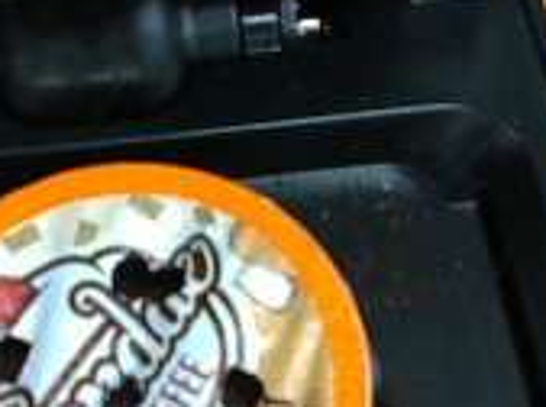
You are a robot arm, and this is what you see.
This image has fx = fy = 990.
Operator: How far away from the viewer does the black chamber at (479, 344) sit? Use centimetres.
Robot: 11.7 centimetres
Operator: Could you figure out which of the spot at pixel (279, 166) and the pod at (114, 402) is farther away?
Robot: The spot at pixel (279, 166)
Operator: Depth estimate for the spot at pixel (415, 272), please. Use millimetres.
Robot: 122 millimetres
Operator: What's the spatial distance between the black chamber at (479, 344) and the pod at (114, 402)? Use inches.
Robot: 1.8 inches
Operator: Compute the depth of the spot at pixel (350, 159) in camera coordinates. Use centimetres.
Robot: 12.8 centimetres
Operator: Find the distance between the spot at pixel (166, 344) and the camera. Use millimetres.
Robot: 99 millimetres
